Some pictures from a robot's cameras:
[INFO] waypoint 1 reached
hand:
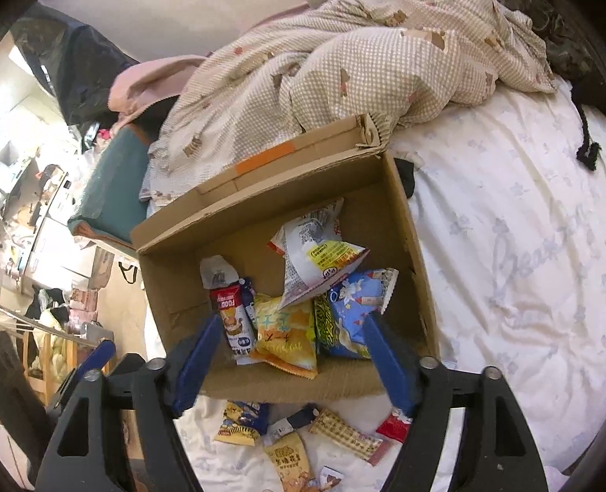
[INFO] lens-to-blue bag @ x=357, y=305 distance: 20.7 centimeters.
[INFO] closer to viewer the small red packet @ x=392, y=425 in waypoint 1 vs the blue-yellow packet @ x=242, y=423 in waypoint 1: The small red packet.
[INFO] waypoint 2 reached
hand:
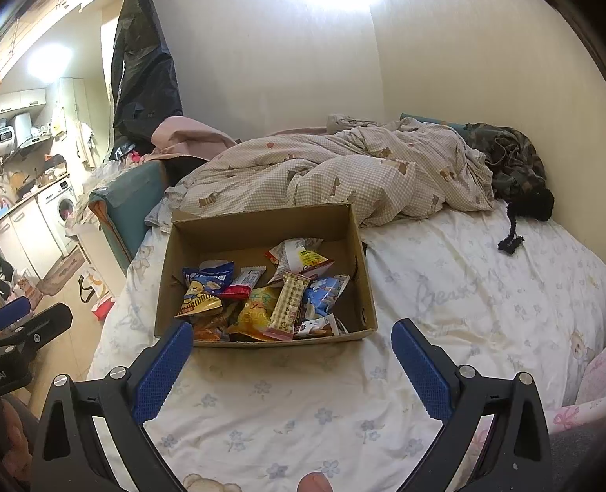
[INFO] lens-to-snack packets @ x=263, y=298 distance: 32.5 centimeters.
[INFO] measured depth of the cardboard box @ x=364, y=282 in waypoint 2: 29.4 centimeters.
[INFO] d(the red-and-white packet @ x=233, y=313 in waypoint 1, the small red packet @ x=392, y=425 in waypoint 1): 22.9 centimeters.
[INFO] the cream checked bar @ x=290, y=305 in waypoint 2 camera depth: 30.6 centimeters.
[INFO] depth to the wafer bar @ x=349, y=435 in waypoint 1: 20.3 centimeters.
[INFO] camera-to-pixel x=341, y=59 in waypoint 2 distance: 138.8 centimeters.
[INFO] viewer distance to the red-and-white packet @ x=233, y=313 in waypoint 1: 28.0 centimeters.
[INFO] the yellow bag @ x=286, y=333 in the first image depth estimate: 23.3 centimeters.
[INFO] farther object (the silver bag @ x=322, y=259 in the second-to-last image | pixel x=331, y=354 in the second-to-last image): Pixel x=331, y=354 in the second-to-last image.
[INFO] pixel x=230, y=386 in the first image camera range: 23.4 centimeters.
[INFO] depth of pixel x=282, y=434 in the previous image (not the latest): 22.7 centimeters.
